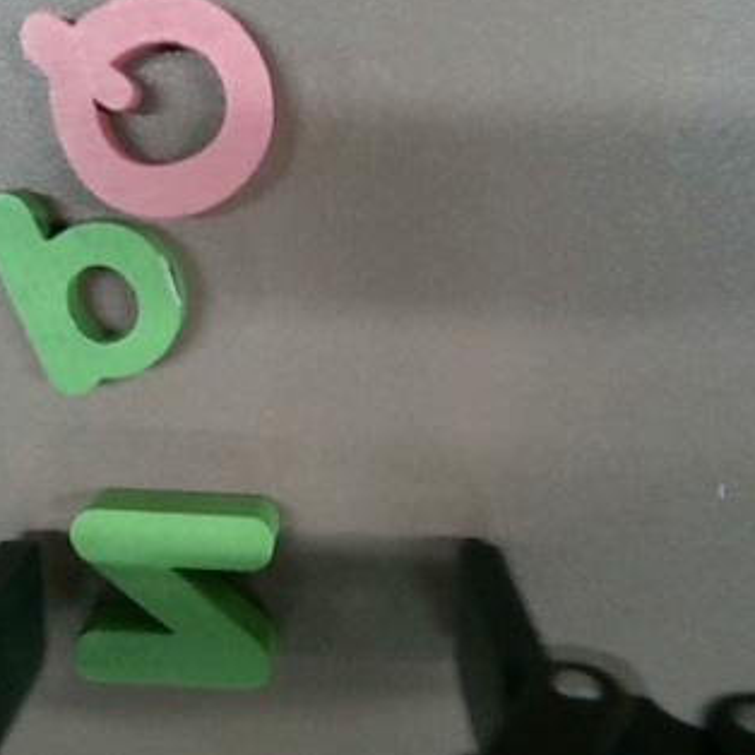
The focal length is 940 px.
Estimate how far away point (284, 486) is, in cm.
15.2
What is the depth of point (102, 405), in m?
0.151
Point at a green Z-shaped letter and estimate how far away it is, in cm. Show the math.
Position in the image: (174, 590)
Edge pixels: (166, 687), (174, 495)
Apparent size = √((174 - 166)² + (687 - 495)²) = 192 px
Physical size ≈ 3.2 cm
Depth = focal length · physical size / apparent size = 940 · 3.2 / 192 = 15.7 cm
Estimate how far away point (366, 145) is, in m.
0.143
